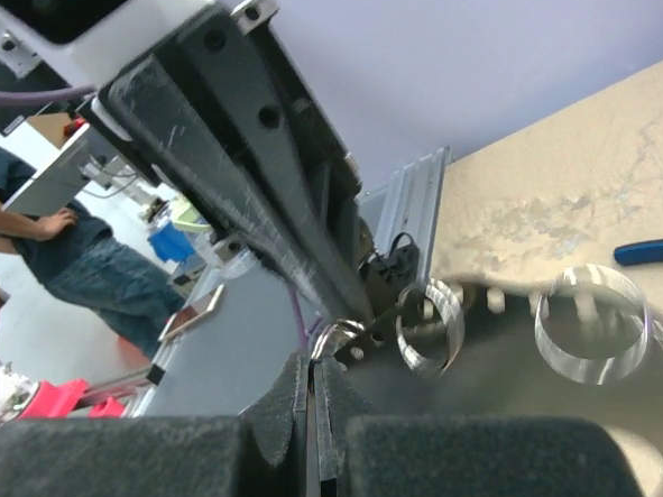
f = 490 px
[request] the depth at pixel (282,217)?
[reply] The depth is 6.8 inches.
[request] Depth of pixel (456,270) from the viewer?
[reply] Somewhere near 20.5 inches.
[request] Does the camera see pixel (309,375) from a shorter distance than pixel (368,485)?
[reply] no
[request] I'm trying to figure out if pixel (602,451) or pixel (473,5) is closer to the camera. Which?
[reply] Pixel (602,451) is closest.
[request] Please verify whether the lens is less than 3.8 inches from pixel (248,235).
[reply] no
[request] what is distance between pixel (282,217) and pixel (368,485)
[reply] The distance is about 5.6 inches.
